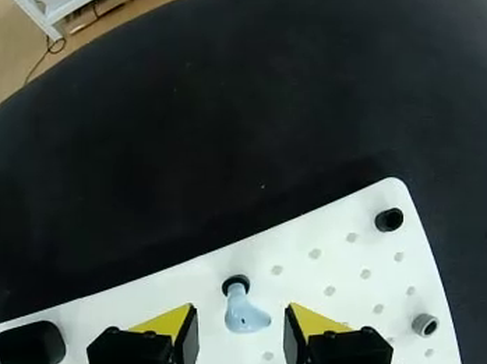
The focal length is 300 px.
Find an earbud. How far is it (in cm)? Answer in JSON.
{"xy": [244, 317], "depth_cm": 10.4}
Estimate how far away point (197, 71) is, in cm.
16.7
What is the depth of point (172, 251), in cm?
15.1
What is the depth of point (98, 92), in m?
0.172
